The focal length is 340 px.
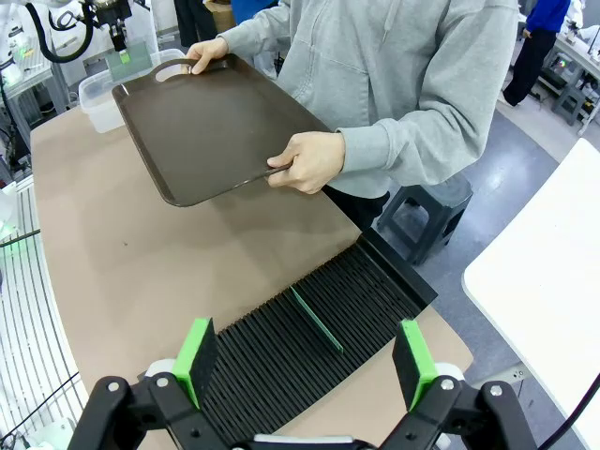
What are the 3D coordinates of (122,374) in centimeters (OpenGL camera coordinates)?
(-29.1, -23.3, -46.6)

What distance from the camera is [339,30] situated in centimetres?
50.6

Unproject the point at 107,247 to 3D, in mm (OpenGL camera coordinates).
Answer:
(-383, -28, -596)

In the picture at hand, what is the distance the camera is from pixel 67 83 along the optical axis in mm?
2201

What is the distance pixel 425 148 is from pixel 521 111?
3.286 m

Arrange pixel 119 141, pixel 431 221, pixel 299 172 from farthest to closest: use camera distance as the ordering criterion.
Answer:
pixel 431 221, pixel 119 141, pixel 299 172

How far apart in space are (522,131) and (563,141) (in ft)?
2.256

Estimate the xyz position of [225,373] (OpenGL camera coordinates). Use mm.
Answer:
(-112, -213, -471)

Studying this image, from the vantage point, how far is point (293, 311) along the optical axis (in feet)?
1.766

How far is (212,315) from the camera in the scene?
54.1cm

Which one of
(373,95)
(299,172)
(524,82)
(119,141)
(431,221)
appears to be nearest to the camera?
(299,172)

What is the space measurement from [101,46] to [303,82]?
300.3 centimetres

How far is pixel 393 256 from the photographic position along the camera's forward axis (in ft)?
1.939

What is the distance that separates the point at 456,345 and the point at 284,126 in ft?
1.658

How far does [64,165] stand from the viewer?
27.99 inches

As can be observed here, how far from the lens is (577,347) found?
530 mm

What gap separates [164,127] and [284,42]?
1.240 feet

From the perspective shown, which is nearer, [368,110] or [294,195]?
[368,110]

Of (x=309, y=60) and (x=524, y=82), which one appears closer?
(x=309, y=60)

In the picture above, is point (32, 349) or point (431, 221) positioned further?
point (431, 221)

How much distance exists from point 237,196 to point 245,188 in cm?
2.7

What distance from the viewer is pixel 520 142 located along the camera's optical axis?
7.895 feet

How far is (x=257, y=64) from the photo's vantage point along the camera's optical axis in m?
2.276
